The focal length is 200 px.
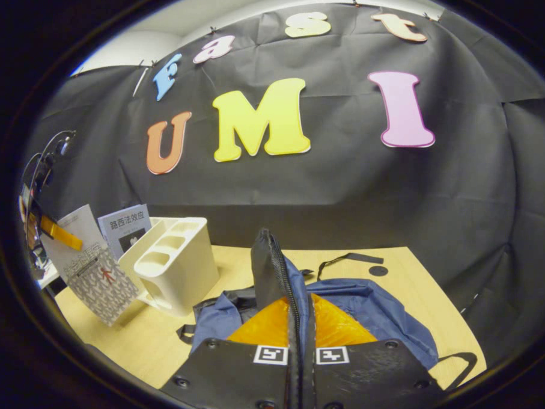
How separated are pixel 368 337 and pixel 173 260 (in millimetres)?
382

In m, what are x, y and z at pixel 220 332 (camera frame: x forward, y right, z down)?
(0.267, -0.101, 0.244)

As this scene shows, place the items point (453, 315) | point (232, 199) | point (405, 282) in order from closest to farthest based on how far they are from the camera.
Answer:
point (453, 315) → point (405, 282) → point (232, 199)

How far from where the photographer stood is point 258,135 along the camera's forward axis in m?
0.656

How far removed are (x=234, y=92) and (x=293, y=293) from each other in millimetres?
814

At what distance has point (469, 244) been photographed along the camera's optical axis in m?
0.415

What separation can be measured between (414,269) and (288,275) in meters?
0.509

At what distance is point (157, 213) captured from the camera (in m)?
0.876

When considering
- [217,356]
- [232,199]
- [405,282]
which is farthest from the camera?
[232,199]

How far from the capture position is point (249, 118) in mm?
658

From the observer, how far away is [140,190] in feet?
3.021

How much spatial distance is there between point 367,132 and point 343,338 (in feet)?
1.995

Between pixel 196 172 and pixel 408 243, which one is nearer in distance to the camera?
pixel 408 243

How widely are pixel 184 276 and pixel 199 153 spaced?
558mm

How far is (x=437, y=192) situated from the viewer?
460mm

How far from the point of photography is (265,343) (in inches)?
2.84

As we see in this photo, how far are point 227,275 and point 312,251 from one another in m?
0.302

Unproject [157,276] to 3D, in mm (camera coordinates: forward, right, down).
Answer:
(313, -231, 148)

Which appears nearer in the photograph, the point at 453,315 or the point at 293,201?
the point at 453,315

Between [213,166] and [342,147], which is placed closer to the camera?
[342,147]

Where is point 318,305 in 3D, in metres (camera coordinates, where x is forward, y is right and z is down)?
(0.113, 0.029, 0.075)

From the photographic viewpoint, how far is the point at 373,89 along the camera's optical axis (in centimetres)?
48.1

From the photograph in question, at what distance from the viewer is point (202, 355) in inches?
2.15
